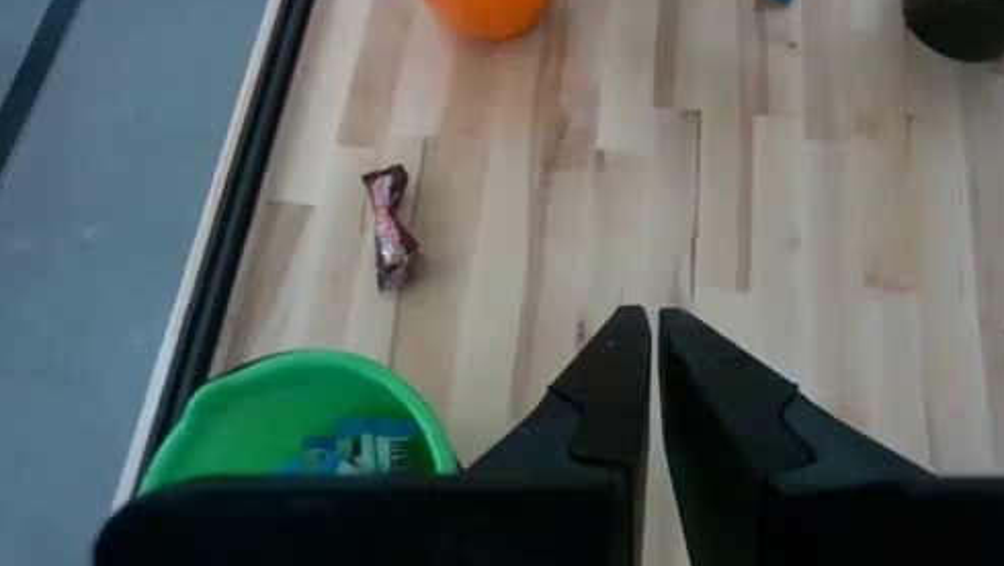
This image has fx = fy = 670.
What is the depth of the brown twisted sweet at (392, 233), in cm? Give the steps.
Real size ≈ 9.5 cm
Endpoints: (382, 168), (401, 286)
Size in the image = sqrt((401 - 382)^2 + (286 - 168)^2) = 120 px
Depth = focal length * real size / size in the image = 670 * 9.5 / 120 = 53.0 cm
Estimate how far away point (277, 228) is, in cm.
53.3
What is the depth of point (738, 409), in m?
0.071
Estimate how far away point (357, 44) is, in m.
0.590
